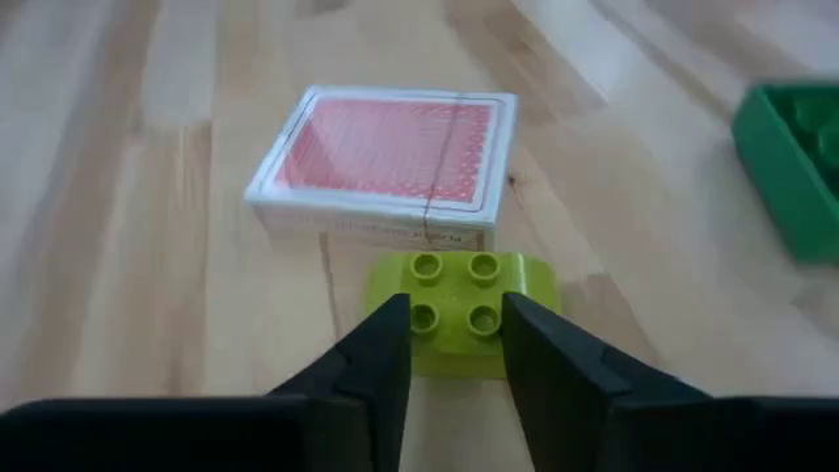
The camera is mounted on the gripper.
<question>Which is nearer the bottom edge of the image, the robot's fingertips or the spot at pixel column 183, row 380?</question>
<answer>the spot at pixel column 183, row 380</answer>
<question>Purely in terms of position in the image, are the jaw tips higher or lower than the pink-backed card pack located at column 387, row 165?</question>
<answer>lower</answer>
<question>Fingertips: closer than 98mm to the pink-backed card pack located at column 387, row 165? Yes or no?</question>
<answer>yes</answer>
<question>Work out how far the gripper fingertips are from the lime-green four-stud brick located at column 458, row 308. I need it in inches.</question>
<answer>~0.2in</answer>
